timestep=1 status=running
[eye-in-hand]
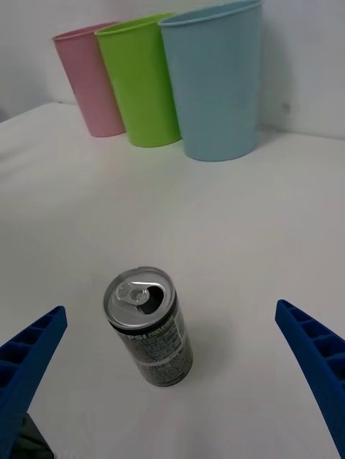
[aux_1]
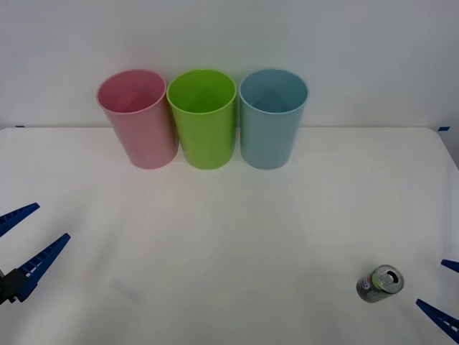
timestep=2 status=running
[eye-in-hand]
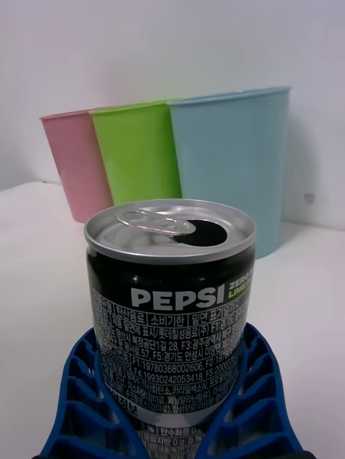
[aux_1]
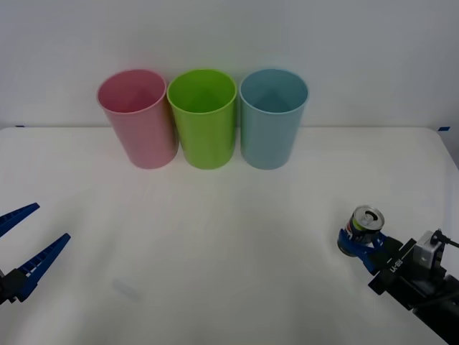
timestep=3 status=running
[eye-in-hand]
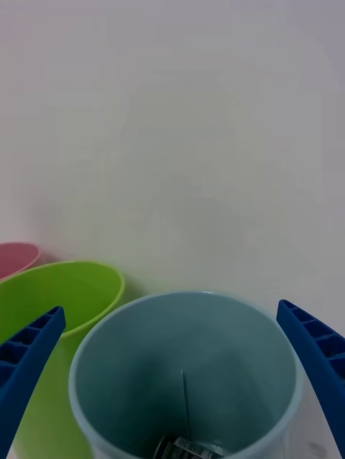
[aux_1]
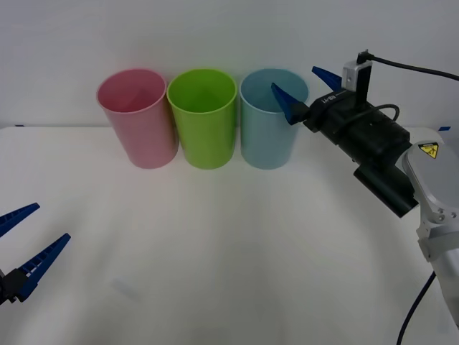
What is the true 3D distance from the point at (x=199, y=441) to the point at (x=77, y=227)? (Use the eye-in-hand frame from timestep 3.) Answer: approximately 30.8 centimeters
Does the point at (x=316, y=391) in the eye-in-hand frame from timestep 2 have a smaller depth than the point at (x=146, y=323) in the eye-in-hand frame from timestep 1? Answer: no
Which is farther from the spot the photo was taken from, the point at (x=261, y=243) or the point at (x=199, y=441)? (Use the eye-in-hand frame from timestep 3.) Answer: the point at (x=199, y=441)
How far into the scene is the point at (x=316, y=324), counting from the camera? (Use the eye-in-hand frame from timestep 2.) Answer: approximately 29.0 centimeters
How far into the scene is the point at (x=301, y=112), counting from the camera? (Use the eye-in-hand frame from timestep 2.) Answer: approximately 42.2 centimeters
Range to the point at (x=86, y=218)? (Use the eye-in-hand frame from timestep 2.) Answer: approximately 61.2 centimeters
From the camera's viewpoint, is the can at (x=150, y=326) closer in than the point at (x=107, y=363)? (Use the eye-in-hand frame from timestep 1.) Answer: yes
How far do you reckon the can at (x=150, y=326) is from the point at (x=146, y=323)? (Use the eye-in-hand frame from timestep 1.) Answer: approximately 0.3 centimeters
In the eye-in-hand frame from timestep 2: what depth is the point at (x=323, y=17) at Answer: approximately 36.1 centimeters
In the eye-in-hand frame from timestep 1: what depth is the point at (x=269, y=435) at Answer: approximately 20.5 centimeters
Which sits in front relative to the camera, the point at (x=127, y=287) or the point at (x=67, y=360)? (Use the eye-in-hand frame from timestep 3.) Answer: the point at (x=67, y=360)
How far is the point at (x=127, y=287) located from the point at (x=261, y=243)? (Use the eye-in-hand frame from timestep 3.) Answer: approximately 20.2 centimeters
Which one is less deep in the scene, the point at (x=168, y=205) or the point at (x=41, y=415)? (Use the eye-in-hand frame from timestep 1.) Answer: the point at (x=41, y=415)
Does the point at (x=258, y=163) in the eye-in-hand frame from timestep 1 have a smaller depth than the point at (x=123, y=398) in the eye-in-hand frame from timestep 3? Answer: no
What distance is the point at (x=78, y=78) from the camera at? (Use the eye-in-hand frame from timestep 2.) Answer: approximately 67.5 centimeters
